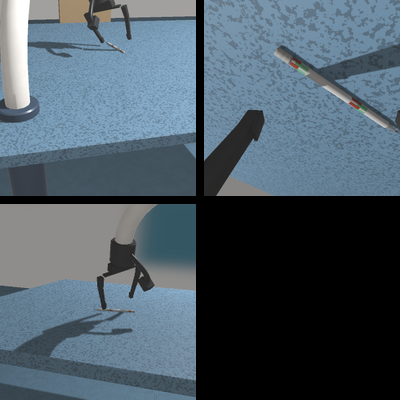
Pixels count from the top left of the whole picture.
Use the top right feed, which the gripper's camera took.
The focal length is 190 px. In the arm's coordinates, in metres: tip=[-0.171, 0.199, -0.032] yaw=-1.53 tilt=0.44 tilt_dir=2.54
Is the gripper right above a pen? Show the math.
Pen: at (331, 87)
Where the gripper would land: (337, 92)
Gap right in the image ≈ -0.005 m
Gap up in the image ≈ 0.003 m
Image right, in the arm's axes = (cos(yaw), sin(yaw)) = (cos(-1.53), sin(-1.53)) = (0.041, -0.999)
Image up, in the arm's axes = (-sin(yaw), cos(yaw)) = (0.999, 0.041)
Move = gap right × image right + gap up × image up = -0.005 × (0.041, -0.999) + 0.003 × (0.999, 0.041) = (0.003, 0.005) m
Target = tip + move = (-0.171, 0.199) + (0.003, 0.005) = (-0.168, 0.204) m
Distance to move = √(0.003² + 0.005²) = 0.006 m
Lined up (within 0.02 m)? 0.006 < 0.02, so yes
